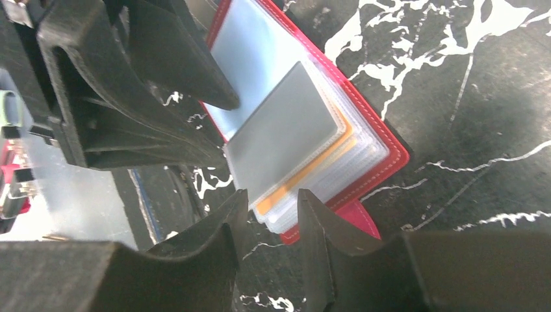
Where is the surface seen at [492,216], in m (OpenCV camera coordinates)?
(0.102, 0.027, 0.131)

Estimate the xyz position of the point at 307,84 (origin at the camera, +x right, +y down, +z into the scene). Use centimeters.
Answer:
(1.8, -4.1, 15.8)

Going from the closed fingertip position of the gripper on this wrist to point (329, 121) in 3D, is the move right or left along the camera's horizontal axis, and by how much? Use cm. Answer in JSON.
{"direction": "right", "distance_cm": 3.0}

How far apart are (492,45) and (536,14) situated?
0.054 ft

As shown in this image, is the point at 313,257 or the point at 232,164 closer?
the point at 313,257

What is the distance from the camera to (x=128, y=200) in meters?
0.35

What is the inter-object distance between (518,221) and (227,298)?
0.13 m

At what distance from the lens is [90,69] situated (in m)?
0.09

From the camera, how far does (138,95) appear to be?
0.12 meters

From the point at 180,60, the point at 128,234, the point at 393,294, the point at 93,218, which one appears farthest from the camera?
the point at 93,218

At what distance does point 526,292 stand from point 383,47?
0.14 meters

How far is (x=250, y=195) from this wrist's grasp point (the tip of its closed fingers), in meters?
0.04

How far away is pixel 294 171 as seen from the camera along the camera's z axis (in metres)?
0.17

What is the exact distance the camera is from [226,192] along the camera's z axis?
0.24 m

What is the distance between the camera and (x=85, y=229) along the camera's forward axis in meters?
0.46

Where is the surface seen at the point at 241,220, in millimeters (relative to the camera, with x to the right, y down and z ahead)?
(-16, 28, 130)

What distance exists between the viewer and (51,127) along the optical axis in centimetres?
12.5

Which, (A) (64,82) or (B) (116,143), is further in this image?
(B) (116,143)

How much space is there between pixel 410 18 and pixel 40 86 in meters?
0.17

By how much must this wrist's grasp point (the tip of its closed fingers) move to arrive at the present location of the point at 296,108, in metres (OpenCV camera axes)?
(0.014, -0.048, 0.015)

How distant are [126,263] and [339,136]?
0.12 metres

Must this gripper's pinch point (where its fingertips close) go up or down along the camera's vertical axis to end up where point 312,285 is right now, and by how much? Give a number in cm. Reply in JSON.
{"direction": "down", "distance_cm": 2.6}

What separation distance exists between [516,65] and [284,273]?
0.18 m

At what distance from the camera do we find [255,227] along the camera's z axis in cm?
22.7

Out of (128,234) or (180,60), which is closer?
(180,60)

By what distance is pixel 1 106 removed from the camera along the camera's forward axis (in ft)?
1.95

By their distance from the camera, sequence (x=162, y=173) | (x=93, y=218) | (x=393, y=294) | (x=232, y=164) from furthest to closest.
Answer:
(x=93, y=218), (x=162, y=173), (x=232, y=164), (x=393, y=294)
